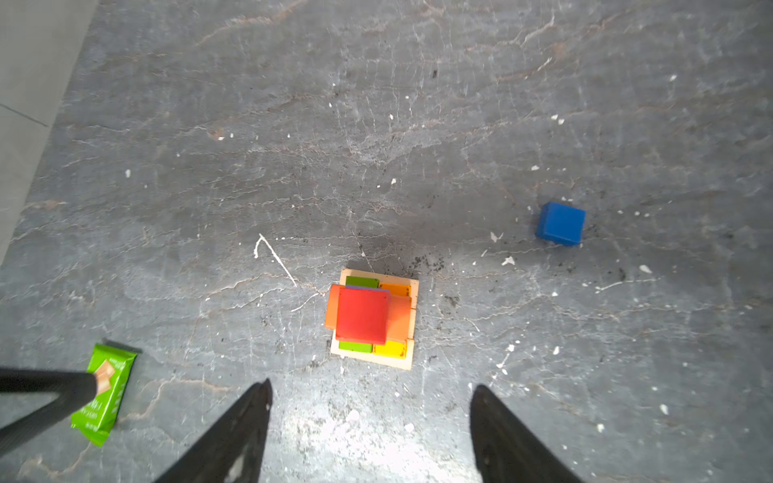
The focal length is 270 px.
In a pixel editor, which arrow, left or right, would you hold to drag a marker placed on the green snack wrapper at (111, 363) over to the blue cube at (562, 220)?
right
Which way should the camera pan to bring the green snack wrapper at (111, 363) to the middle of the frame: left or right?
left
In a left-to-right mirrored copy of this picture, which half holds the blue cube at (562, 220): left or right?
left
